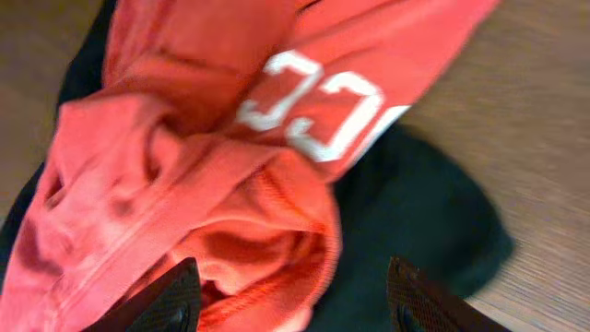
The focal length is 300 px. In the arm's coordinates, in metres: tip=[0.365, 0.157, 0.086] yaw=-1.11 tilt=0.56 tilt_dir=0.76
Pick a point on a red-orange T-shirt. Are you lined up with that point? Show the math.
Red-orange T-shirt: pixel (185, 185)
Spot straight below the gripper: (312, 245)
Gap right in the image ≈ -0.059 m
Gap up in the image ≈ 0.027 m
Image right, in the arm's axes = (cos(yaw), sin(yaw)) = (cos(-1.11), sin(-1.11)) = (0.445, -0.896)
Image up, in the arm's axes = (-sin(yaw), cos(yaw)) = (0.896, 0.445)
Move = gap right × image right + gap up × image up = -0.059 × (0.445, -0.896) + 0.027 × (0.896, 0.445) = (-0.002, 0.065) m
Target = tip + move = (0.365, 0.157) + (-0.002, 0.065) = (0.363, 0.222) m
Distance to move = √((-0.002)² + 0.065²) = 0.065 m
Lined up (within 0.02 m)? 0.065 ≥ 0.02, so no
